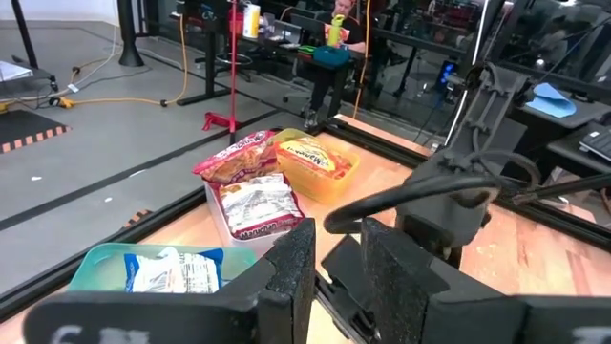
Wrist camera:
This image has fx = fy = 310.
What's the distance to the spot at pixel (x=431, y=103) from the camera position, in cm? 360.0
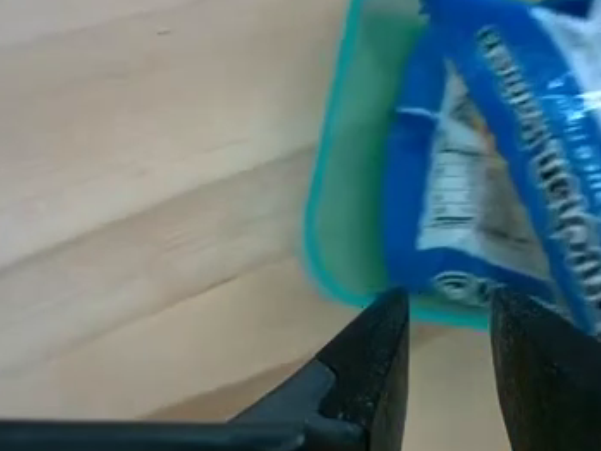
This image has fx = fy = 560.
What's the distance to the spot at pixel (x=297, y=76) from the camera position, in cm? 19.8
